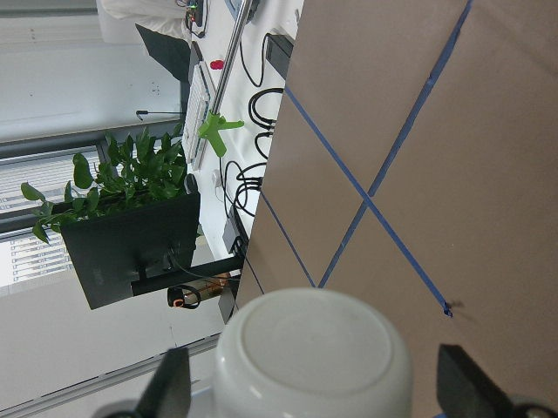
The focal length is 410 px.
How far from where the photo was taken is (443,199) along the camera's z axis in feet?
1.296

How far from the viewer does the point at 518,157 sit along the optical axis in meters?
0.318

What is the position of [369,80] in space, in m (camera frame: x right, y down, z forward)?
(0.098, -0.143, 0.452)

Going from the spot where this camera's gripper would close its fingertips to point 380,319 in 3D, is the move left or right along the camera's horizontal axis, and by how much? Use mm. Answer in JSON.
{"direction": "right", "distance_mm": 22}

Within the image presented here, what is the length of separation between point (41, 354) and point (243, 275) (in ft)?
5.900

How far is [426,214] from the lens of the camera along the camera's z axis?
0.420m

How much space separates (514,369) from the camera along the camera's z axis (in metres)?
0.366

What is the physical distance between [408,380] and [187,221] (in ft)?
3.183

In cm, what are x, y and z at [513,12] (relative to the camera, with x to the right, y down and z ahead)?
(17.1, -14.4, 29.6)

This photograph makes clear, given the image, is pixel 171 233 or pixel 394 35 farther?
pixel 171 233

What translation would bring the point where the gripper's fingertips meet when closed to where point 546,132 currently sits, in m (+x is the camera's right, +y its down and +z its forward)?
(0.182, -0.113, 0.135)

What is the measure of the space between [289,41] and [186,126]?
780mm

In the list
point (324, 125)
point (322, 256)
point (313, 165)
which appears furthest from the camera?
point (322, 256)

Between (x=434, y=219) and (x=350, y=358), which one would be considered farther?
(x=434, y=219)

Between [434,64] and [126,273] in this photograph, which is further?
[126,273]

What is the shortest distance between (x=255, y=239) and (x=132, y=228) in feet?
1.019

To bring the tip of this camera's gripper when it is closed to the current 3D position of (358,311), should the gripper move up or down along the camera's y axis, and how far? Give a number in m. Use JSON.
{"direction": "up", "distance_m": 0.022}

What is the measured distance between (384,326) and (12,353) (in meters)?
2.628

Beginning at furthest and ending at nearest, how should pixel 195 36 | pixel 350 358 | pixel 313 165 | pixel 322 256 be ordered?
pixel 195 36, pixel 322 256, pixel 313 165, pixel 350 358

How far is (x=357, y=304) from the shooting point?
143 millimetres

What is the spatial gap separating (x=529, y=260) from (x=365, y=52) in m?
0.267

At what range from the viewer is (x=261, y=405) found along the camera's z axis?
11.9cm

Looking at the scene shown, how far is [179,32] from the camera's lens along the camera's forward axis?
151.5 cm

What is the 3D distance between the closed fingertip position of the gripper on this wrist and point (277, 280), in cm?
68.0

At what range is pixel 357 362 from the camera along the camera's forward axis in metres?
0.127

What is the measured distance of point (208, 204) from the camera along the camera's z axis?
1.465m

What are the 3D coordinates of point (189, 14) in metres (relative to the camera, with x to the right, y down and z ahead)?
(-0.256, -0.547, 1.136)
